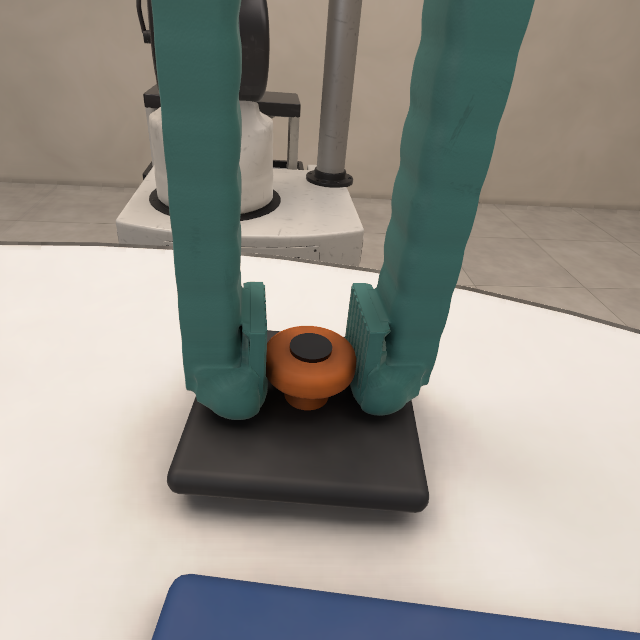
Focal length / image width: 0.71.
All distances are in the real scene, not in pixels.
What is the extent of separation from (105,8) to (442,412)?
8.478 ft

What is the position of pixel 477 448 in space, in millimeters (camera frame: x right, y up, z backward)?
(74, -60, -215)

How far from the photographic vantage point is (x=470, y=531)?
0.180 meters

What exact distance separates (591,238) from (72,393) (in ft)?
9.113

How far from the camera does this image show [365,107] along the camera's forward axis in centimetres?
243.0

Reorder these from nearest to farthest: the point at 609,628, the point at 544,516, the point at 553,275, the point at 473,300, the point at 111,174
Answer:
the point at 609,628 < the point at 544,516 < the point at 473,300 < the point at 553,275 < the point at 111,174

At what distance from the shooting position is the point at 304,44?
2.243m

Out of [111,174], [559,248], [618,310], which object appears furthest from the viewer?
[111,174]

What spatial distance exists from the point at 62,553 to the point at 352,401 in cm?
12.3

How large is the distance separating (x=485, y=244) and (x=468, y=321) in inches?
84.50

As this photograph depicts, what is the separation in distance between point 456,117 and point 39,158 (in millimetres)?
2864

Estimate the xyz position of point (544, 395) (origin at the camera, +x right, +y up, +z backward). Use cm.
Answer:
(12.2, -4.1, -25.0)

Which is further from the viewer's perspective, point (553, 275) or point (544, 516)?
point (553, 275)

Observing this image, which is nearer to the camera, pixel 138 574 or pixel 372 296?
pixel 138 574

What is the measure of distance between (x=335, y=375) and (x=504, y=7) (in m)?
0.129

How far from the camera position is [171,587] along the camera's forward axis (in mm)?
141

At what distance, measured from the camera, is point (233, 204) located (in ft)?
0.472

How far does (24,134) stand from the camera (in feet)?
7.741

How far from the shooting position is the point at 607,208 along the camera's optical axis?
2892 mm

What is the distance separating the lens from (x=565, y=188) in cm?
279.1

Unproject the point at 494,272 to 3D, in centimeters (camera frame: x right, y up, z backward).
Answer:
(77.3, 21.1, -204.3)

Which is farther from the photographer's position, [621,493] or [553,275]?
[553,275]

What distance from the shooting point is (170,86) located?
122 millimetres
